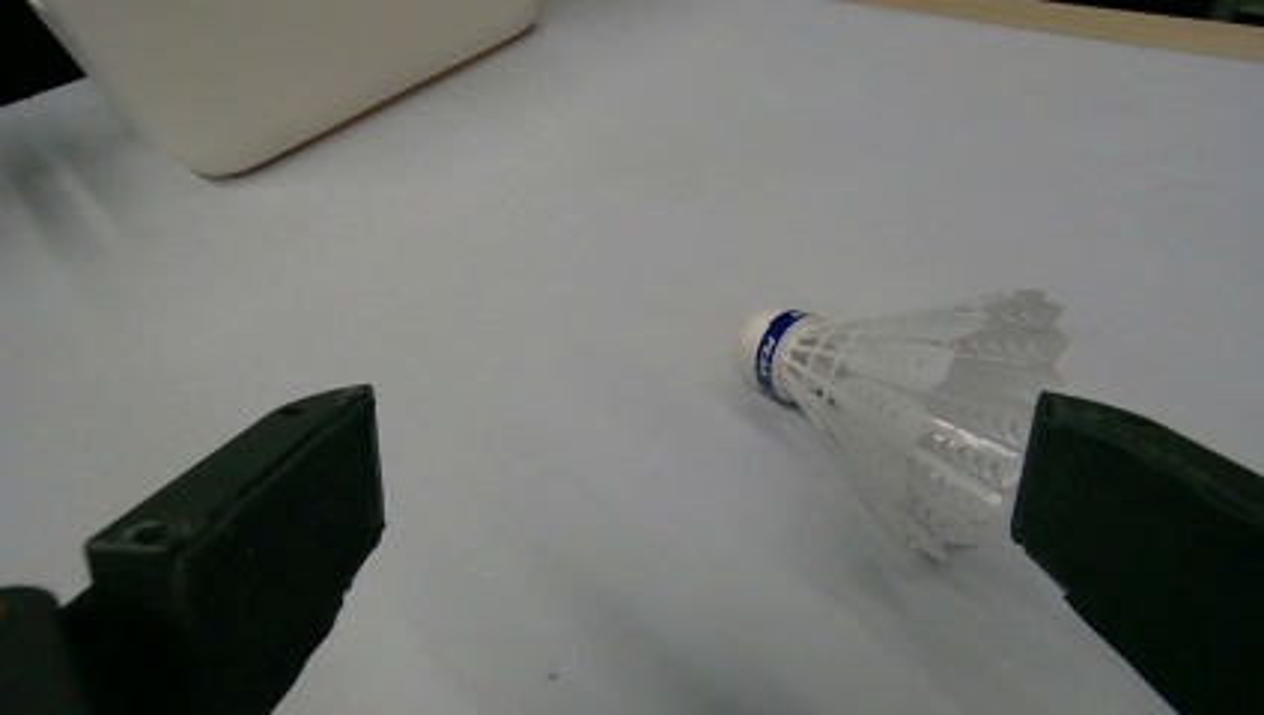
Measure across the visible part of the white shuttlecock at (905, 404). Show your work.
Actual span ≈ 5.6 cm
Edges: (899, 313), (916, 551)
Apparent span = √((916 − 899)² + (551 − 313)²) = 239 px
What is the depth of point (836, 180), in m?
0.260
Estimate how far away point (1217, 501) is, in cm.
6.2
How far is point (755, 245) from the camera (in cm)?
23.9
